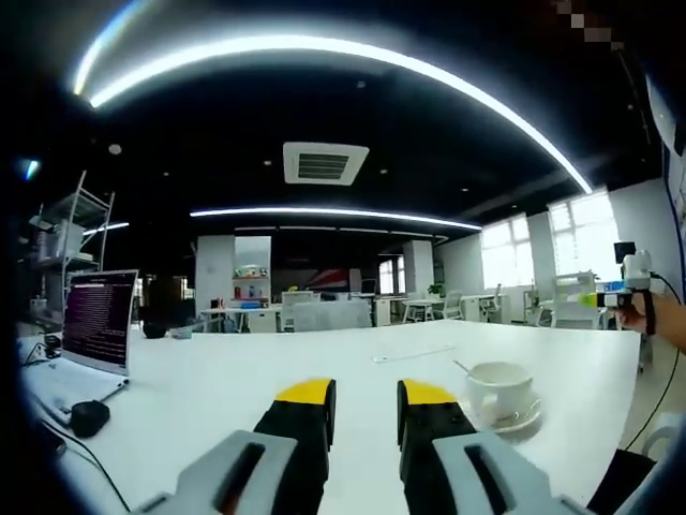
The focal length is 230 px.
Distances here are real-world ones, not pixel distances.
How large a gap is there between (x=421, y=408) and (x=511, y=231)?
19.386 feet

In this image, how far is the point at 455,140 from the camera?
85.04 inches

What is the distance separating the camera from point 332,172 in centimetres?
262.1

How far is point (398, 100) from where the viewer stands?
5.300 ft

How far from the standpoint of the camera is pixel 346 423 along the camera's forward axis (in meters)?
0.280

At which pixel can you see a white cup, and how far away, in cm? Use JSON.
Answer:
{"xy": [498, 386], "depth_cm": 20.9}

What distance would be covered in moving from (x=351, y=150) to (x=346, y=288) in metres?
3.748

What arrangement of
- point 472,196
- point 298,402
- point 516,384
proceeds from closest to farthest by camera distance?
point 298,402, point 516,384, point 472,196

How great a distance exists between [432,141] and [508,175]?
161.5 centimetres

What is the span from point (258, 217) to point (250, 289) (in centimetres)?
163.6

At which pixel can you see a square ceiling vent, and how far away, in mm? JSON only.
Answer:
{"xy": [325, 163], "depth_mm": 2411}

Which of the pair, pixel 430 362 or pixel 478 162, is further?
pixel 478 162

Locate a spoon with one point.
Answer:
[463,367]

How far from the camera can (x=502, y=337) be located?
692 millimetres

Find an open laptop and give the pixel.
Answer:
(99, 322)

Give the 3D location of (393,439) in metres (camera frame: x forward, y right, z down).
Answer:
(0.233, 0.043, 0.204)

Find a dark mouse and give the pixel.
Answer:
(90,415)

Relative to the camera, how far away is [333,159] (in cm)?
234.3

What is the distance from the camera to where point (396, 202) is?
13.126ft

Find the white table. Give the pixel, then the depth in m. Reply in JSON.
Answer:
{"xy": [268, 376], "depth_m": 0.464}

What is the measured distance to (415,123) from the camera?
1942 mm

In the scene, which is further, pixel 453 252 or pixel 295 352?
pixel 453 252

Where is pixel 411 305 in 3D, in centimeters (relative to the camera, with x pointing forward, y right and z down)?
(461.7, 105.6, 55.6)
